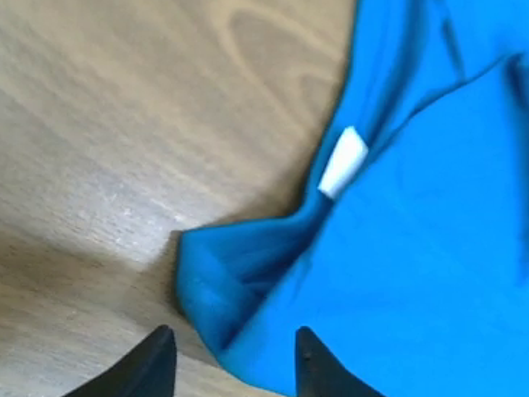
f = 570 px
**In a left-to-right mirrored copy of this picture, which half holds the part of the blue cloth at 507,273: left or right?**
left

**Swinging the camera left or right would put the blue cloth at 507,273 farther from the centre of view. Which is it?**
left

